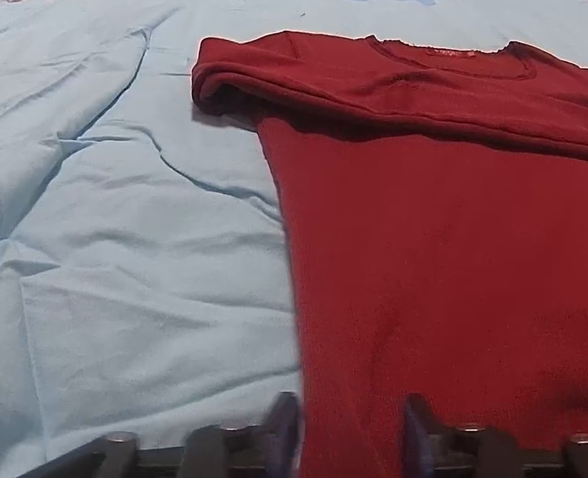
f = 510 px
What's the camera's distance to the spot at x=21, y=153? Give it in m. About 0.270 m.
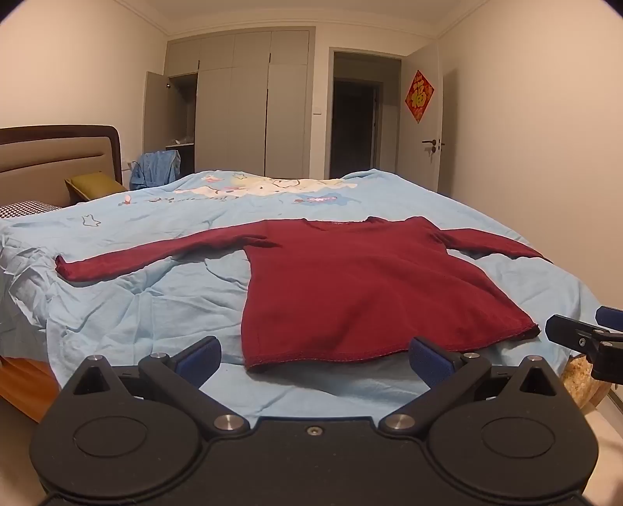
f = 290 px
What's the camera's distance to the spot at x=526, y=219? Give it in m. About 1.678 m.
